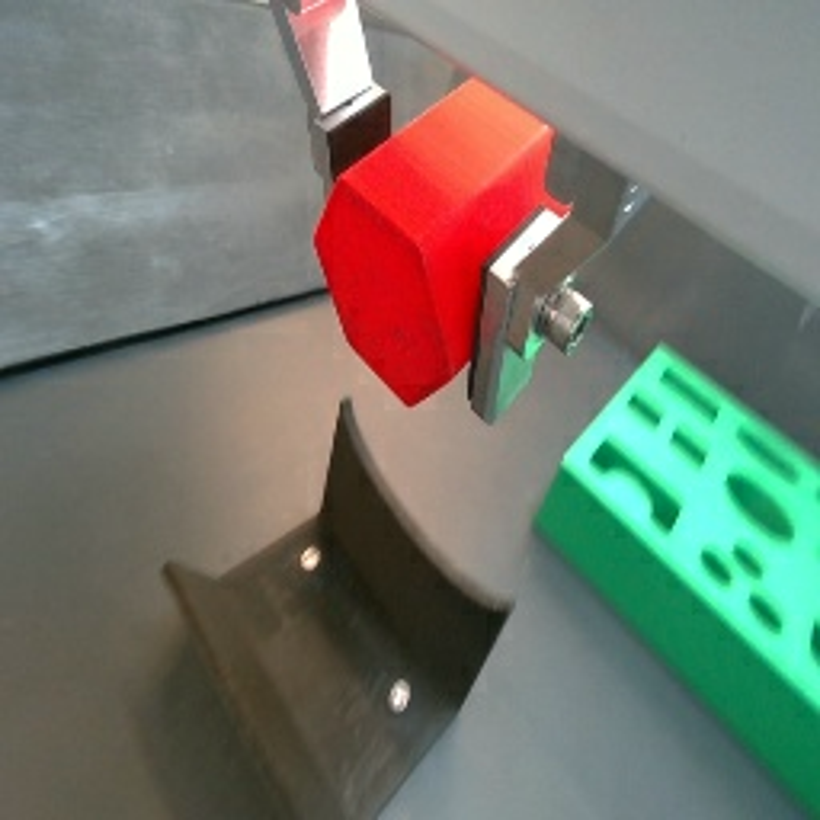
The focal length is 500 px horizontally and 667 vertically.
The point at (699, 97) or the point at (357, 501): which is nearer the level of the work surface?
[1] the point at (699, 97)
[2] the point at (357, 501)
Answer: [2] the point at (357, 501)
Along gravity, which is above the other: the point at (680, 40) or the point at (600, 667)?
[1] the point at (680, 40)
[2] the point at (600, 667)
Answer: [1] the point at (680, 40)
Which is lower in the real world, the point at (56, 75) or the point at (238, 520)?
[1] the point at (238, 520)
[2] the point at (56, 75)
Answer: [1] the point at (238, 520)
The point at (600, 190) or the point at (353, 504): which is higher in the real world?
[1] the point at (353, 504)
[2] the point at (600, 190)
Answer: [2] the point at (600, 190)
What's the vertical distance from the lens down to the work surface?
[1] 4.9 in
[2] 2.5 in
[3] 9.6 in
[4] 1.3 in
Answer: [3] 9.6 in
